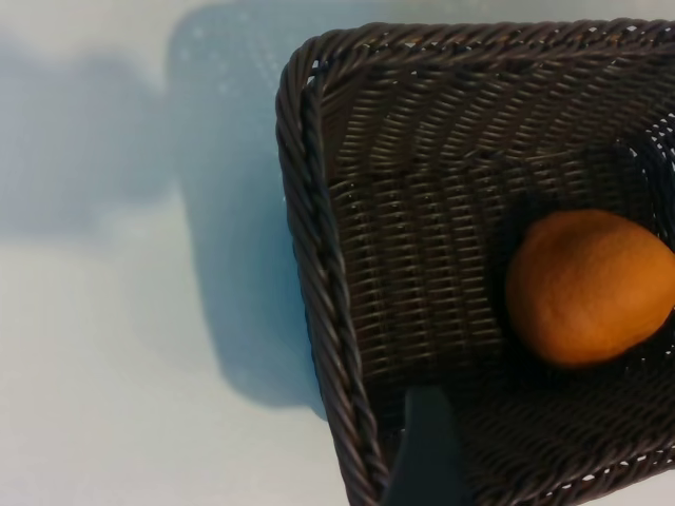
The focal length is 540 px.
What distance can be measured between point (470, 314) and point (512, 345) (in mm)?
26

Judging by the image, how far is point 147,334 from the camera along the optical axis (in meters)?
0.197

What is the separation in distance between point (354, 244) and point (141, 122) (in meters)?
0.093

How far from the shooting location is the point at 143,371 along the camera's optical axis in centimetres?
19.6

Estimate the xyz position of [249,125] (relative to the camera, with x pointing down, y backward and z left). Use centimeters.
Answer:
(-4.5, -21.7, 3.7)

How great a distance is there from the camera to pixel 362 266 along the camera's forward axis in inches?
8.72

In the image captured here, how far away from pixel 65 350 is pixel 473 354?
160 millimetres

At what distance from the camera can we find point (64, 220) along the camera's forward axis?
0.189 meters

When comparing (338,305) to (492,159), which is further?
(492,159)

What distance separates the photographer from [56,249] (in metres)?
0.187

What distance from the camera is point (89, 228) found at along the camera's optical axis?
0.630 ft

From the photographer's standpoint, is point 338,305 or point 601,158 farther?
point 601,158

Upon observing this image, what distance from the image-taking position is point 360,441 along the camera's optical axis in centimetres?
15.2

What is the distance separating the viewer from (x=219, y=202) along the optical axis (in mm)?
211

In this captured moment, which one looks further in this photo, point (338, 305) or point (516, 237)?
point (516, 237)

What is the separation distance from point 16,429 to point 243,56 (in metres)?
0.156

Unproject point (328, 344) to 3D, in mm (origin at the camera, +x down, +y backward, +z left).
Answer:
(29, -152, 4)

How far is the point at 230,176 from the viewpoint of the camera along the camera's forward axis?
21.3cm

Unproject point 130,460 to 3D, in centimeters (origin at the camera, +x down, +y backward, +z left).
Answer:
(7.8, -19.3, 7.5)

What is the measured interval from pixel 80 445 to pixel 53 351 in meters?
0.033

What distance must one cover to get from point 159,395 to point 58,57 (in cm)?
12.4
